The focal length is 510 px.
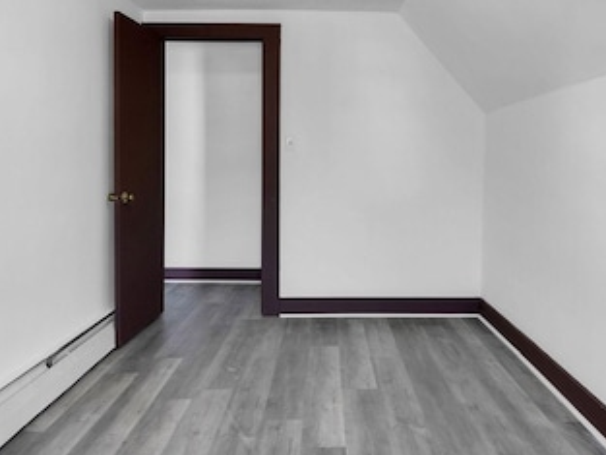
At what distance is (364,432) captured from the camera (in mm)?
2220

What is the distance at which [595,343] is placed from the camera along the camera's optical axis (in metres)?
2.13

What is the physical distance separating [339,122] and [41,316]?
2.17 meters

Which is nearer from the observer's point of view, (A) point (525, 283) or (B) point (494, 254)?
(A) point (525, 283)

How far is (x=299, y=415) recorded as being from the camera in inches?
93.5

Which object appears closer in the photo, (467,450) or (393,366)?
(467,450)

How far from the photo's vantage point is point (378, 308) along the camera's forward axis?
3.75 metres

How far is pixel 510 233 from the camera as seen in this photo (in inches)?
121

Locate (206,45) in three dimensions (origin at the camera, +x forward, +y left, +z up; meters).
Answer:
(4.46, 0.86, 1.66)

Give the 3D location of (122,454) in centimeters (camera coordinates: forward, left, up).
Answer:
(214, 68, -85)

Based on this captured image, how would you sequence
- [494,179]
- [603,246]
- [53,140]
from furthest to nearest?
[494,179] → [53,140] → [603,246]

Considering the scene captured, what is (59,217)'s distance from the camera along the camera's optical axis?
2.60 m

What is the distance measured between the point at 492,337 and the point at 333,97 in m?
1.93

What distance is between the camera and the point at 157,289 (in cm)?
372

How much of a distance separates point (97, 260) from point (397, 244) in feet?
6.49

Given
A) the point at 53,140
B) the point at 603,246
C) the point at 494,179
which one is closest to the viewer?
the point at 603,246

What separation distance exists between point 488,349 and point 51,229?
2498 mm

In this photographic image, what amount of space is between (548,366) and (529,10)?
1.73 m

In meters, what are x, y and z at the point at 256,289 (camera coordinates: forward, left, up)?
(4.62, 0.39, -0.51)

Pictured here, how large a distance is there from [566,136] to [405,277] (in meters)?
1.70

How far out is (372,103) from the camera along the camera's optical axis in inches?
140

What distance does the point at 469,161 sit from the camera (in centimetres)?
360

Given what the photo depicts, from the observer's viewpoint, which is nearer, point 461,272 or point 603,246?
point 603,246
